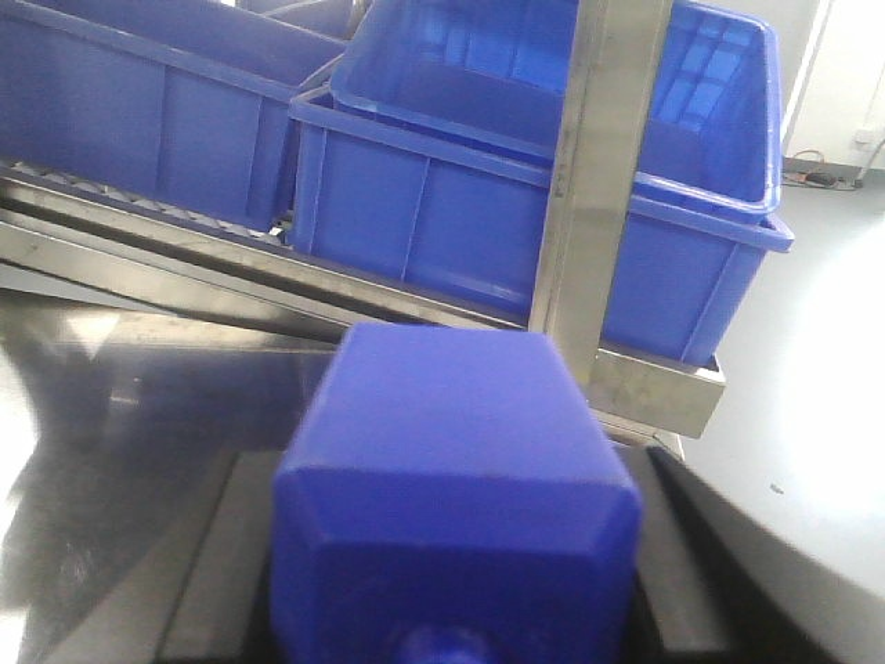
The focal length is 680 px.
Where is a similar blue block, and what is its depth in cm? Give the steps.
Location: (457, 498)
Opposite edges: (274, 494), (638, 494)
Size in the image = 638 - 274 = 364 px
Physical size: about 3.9 cm
Distance = focal length * physical size / size in the image = 680 * 3.9 / 364 = 7.3 cm
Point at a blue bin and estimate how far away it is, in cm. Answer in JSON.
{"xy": [158, 100], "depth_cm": 70.6}
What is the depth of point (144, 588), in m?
0.08
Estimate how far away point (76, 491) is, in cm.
44.6
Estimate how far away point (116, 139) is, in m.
0.73
